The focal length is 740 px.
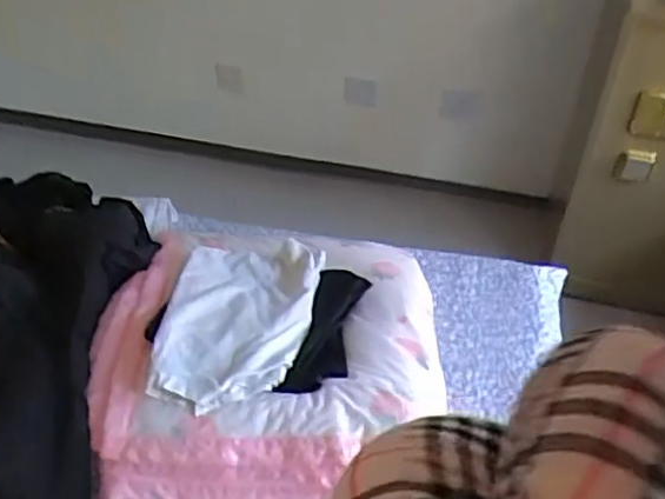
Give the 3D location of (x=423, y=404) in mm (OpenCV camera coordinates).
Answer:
(117, 200, 966)

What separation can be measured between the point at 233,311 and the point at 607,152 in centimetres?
115.5

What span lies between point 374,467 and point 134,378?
703 mm

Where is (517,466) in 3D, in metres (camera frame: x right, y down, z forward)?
(0.061, 0.072, 0.250)

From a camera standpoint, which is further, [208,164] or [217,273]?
[208,164]

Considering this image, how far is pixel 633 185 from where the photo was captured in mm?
1874

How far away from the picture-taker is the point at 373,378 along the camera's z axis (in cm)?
97.2

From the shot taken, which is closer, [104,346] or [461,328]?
[104,346]

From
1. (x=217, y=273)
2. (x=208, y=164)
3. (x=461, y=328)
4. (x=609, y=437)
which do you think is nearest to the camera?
(x=609, y=437)

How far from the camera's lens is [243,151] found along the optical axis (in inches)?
104.26

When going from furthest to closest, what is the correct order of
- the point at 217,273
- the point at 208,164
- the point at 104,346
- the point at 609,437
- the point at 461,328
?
the point at 208,164 → the point at 461,328 → the point at 217,273 → the point at 104,346 → the point at 609,437

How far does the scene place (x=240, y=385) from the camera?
0.93 meters

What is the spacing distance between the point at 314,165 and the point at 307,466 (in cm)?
181.9

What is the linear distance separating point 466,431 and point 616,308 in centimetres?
195.9

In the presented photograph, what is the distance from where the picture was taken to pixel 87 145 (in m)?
2.73

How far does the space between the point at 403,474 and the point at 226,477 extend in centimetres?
66.0

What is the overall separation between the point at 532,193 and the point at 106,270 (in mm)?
1884

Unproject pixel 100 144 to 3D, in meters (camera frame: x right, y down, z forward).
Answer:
(-0.875, -0.398, 2.754)

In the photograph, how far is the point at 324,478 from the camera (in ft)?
2.92

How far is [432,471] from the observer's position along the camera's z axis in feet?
1.01

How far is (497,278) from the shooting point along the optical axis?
136.0 cm

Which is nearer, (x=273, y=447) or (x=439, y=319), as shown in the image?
(x=273, y=447)

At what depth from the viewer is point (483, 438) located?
1.160 feet
